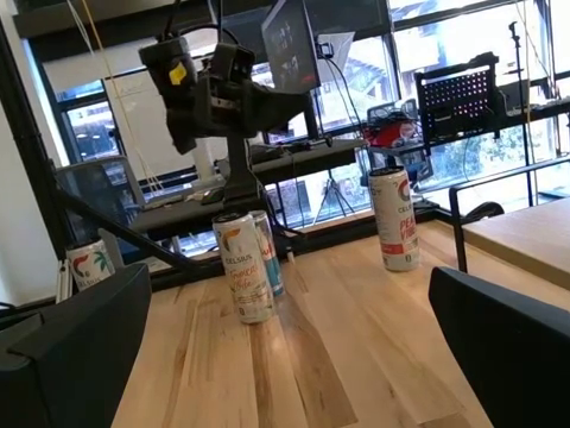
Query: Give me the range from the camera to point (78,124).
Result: 131.8in.
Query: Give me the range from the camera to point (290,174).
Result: 46.7in.
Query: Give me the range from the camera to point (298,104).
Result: 18.2in.
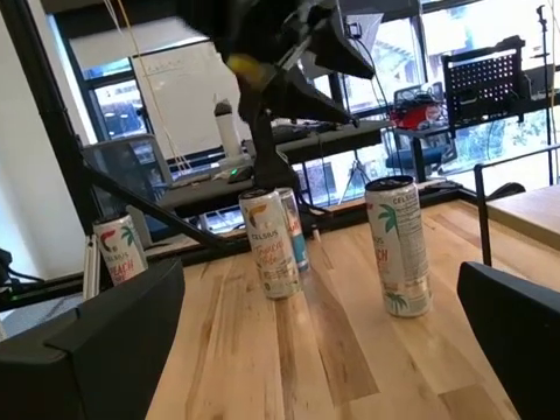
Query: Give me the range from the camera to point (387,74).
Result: 136.8in.
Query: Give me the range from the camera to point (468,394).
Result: 12.1in.
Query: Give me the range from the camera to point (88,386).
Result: 2.6in.
